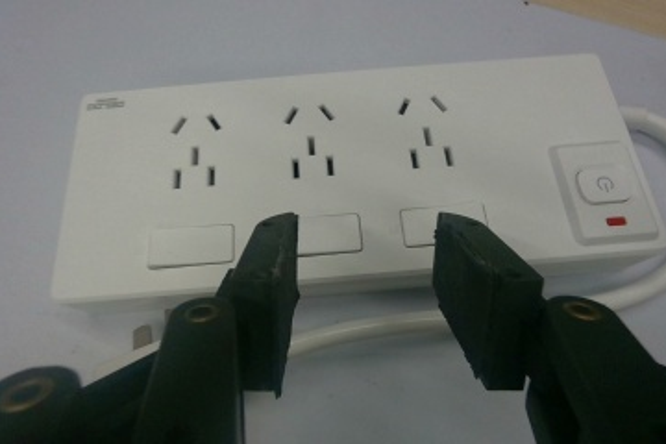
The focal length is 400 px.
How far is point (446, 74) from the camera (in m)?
0.16
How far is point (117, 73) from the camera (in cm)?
19.8
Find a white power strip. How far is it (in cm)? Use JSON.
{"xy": [356, 174], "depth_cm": 14.7}
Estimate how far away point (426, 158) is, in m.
0.15
